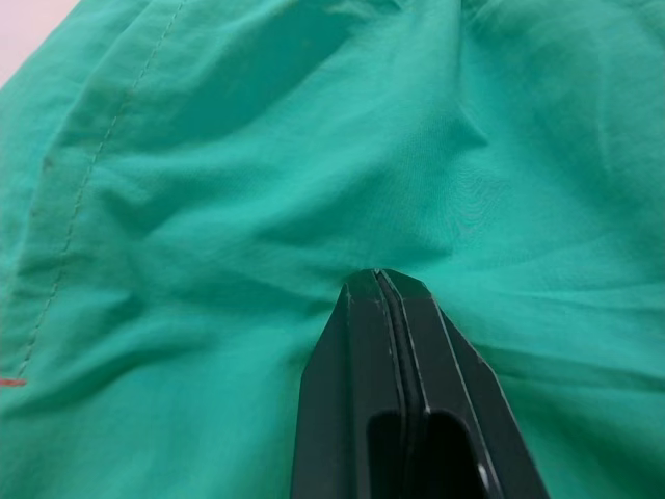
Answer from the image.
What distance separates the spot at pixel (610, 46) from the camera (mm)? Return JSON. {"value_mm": 94}
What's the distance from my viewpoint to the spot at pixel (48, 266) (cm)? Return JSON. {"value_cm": 7.9}
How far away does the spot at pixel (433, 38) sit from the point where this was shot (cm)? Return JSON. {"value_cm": 11.4}
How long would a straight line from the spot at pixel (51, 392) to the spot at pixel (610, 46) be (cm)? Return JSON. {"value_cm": 13.8}
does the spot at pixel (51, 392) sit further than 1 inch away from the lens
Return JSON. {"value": true}
